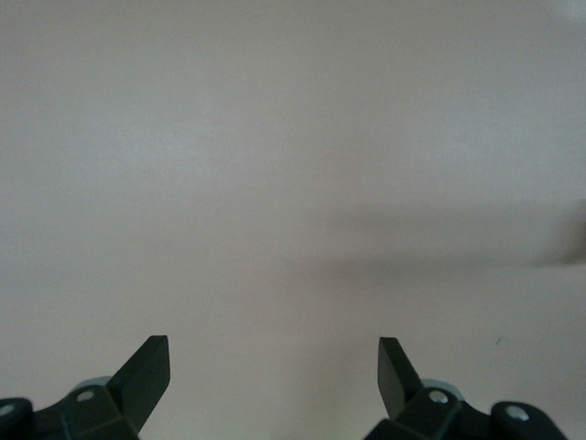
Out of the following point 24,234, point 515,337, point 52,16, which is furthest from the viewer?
point 515,337

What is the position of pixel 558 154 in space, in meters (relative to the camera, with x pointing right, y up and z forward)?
(0.469, 0.124, 0.629)

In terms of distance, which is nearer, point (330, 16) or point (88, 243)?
point (330, 16)

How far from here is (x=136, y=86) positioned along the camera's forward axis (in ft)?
1.945

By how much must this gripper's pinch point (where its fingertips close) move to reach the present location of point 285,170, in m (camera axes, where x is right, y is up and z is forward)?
(-0.008, 0.154, 0.454)

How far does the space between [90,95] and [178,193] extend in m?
0.217

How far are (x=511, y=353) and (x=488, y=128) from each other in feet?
1.398

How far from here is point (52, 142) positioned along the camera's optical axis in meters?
0.600

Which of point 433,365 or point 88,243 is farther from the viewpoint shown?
point 433,365

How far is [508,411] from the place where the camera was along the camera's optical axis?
0.318ft

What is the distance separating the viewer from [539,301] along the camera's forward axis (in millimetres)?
664

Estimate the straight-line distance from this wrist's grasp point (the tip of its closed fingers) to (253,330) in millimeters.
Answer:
513

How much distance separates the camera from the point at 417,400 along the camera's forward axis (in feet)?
0.359

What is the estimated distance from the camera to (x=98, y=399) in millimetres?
111

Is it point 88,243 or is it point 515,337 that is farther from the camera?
point 515,337

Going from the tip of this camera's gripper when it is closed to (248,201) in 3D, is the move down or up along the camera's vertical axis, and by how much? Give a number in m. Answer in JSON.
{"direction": "up", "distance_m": 0.102}

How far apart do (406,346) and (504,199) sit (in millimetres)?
323

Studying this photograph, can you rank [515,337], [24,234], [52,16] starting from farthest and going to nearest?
[515,337] → [24,234] → [52,16]

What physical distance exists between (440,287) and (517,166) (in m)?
0.256

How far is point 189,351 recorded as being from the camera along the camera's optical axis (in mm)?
657

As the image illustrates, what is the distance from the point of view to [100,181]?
61.1 cm

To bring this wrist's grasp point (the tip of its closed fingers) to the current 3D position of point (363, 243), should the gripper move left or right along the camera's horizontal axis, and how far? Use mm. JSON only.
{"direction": "right", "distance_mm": 131}

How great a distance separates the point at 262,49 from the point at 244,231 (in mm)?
309

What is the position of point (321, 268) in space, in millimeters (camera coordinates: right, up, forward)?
(47, -80, 643)

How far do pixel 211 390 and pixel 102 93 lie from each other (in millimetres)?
563

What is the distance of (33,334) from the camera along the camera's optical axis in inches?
25.29

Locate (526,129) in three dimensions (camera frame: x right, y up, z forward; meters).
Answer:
(0.407, 0.166, 0.622)
